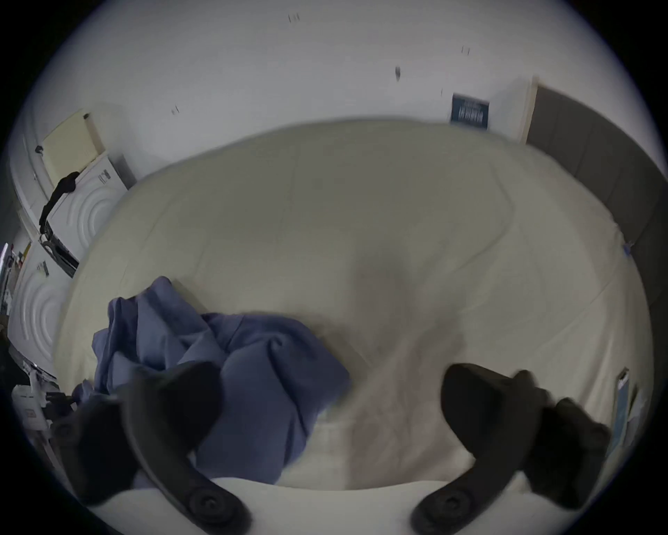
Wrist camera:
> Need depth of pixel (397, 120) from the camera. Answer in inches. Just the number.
12.3
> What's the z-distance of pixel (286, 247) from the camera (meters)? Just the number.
0.184
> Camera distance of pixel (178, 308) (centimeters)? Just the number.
13.9
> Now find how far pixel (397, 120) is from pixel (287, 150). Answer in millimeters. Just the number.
227
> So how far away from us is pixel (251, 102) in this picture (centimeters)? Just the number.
43.8
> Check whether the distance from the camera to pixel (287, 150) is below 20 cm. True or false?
false
